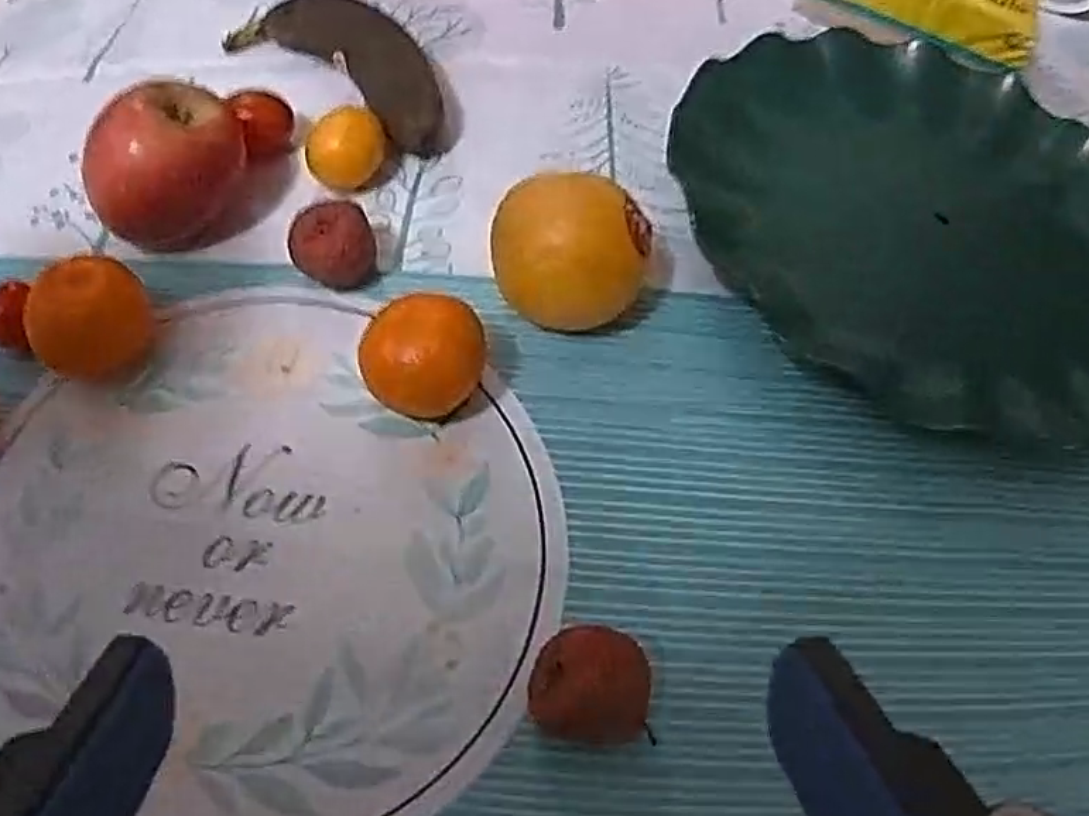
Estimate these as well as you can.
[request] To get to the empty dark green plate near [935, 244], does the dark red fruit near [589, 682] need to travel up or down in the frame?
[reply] up
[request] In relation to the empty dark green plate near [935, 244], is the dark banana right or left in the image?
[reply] left
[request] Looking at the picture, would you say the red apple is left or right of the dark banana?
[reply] left
